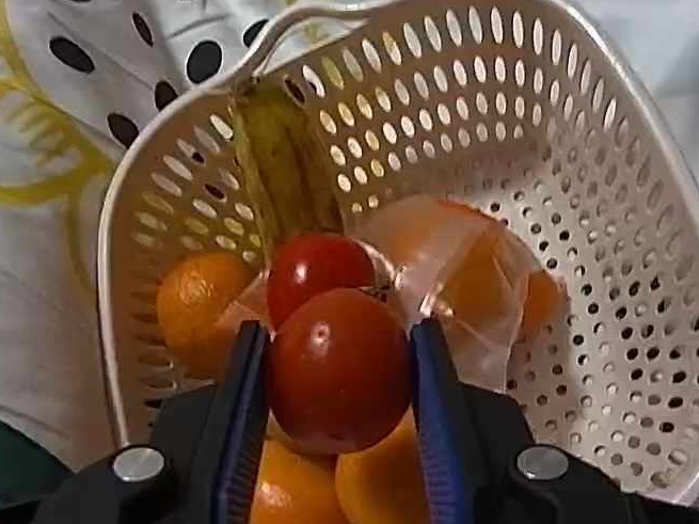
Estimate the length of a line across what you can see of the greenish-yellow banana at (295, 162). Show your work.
Physical span ≈ 3.0 cm
Opposite edges: (239, 180), (328, 153)
Span in the image = √((328 − 239)² + (180 − 153)²) = 93 px
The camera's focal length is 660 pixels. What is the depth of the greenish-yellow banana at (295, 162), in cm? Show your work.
Distance from the camera = focal length × physical span ÷ span in the image = 660 × 3.0 ÷ 93 = 21.3 cm
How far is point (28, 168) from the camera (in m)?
0.192
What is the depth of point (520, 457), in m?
0.080
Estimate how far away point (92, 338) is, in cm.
17.9
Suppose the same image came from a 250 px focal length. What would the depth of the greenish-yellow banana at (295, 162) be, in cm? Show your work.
Distance from the camera = focal length × physical span ÷ span in the image = 250 × 3.0 ÷ 93 = 8.1 cm
